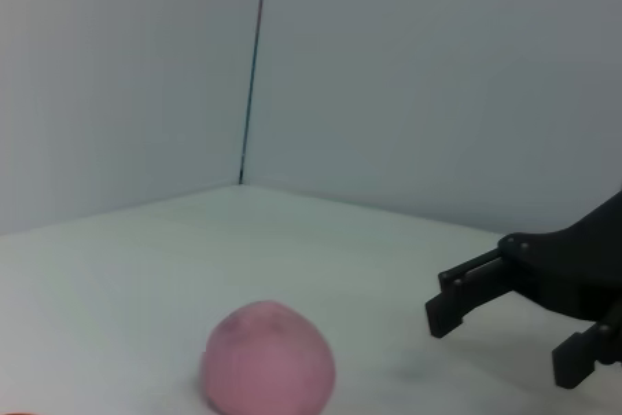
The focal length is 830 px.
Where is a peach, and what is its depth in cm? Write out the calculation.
Location: (268, 363)
Edge pixels: (206, 346), (334, 385)
Size in pixels = √((334 - 206)² + (385 - 346)²) = 134 px
Actual size ≈ 6.0 cm
Distance from the camera = focal length · actual size / size in pixels = 830 · 6.0 / 134 = 37.2 cm
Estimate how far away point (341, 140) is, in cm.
82.5
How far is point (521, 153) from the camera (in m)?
0.761
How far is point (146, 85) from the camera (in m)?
0.713
